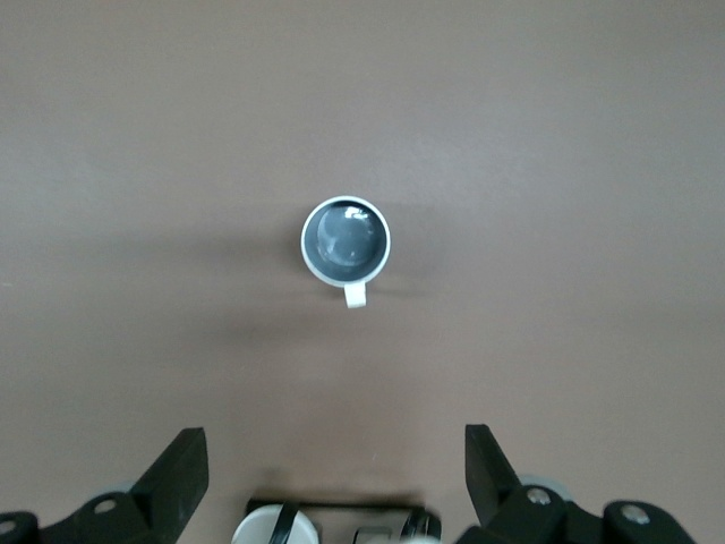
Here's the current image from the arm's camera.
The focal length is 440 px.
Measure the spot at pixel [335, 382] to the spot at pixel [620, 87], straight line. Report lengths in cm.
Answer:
45.0
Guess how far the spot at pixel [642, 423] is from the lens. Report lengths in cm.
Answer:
51.8
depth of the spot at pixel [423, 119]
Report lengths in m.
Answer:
0.470
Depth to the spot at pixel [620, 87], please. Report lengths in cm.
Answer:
46.1
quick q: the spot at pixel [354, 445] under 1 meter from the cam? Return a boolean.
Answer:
true
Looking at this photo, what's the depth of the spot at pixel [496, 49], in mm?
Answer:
457
